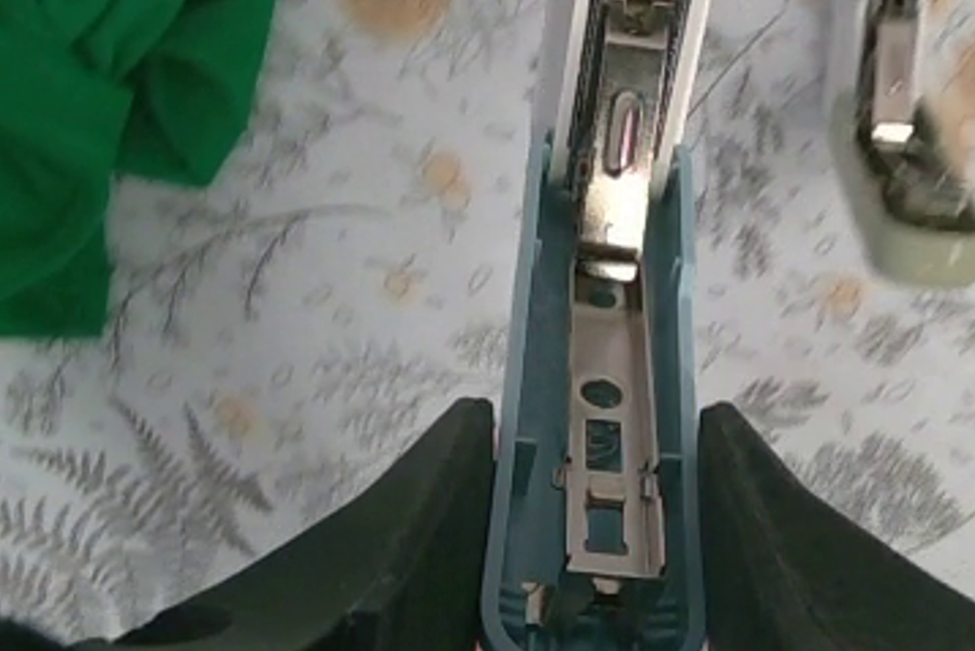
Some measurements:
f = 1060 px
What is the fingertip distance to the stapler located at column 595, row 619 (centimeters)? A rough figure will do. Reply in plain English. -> The stapler located at column 595, row 619 lies roughly 3 cm from the fingertips.
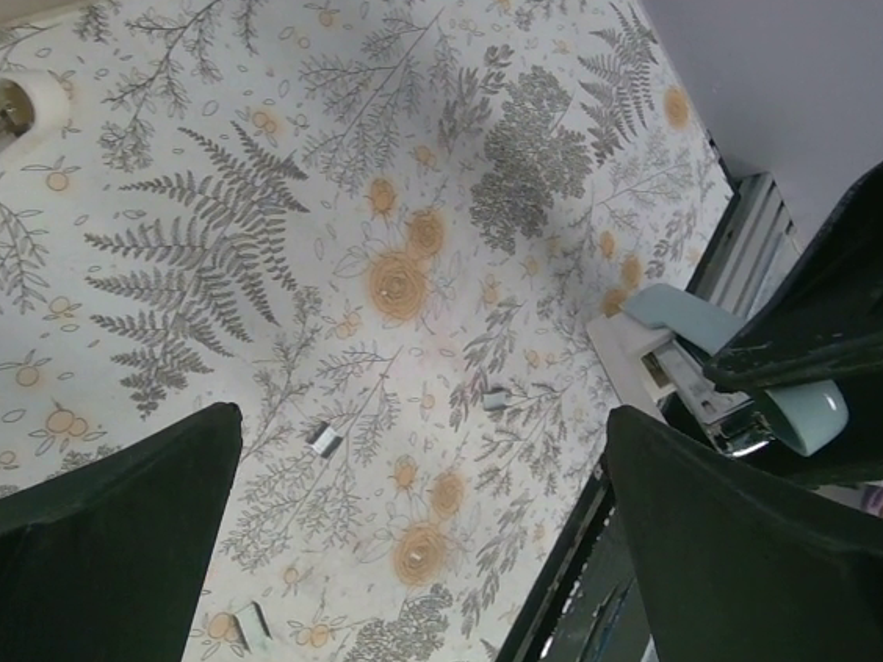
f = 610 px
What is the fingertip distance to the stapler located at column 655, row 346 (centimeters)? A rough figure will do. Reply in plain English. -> The stapler located at column 655, row 346 lies roughly 11 cm from the fingertips.
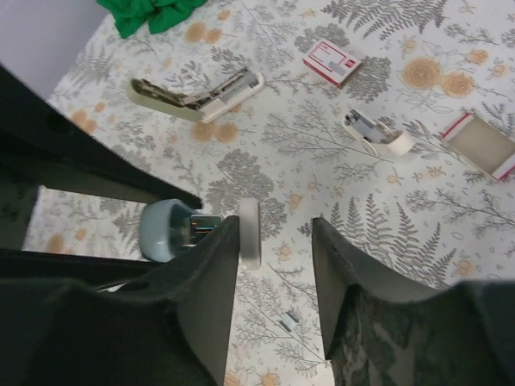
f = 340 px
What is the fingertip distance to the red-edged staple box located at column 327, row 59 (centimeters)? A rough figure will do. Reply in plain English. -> The red-edged staple box located at column 327, row 59 lies roughly 32 cm from the fingertips.
